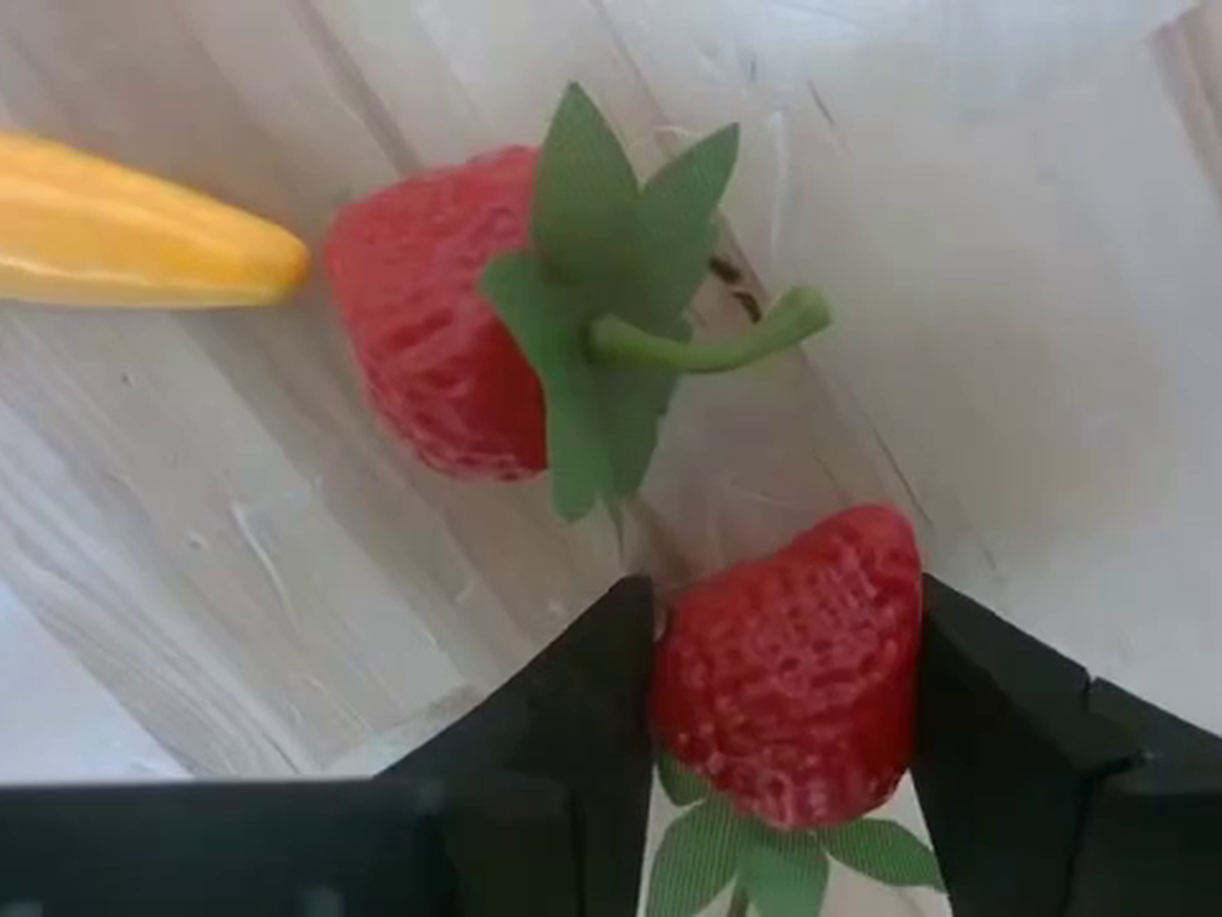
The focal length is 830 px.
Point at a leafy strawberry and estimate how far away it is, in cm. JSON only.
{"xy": [467, 314], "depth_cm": 7.4}
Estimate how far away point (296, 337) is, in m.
0.10
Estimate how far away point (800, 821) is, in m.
0.09
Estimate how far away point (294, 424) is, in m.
0.10
